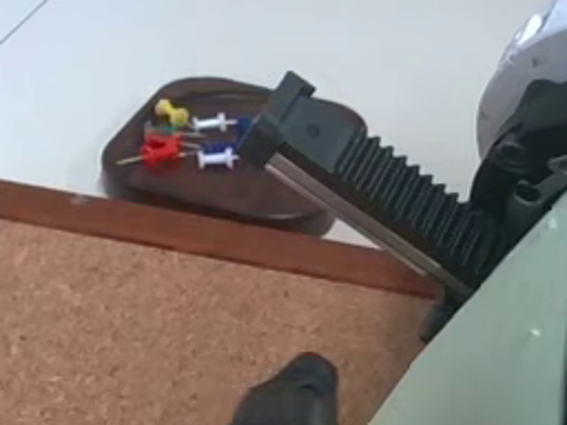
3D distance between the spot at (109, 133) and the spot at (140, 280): 10.8 centimeters
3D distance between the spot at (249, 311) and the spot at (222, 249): 3.1 centimeters
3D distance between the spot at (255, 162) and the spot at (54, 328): 14.7 centimeters
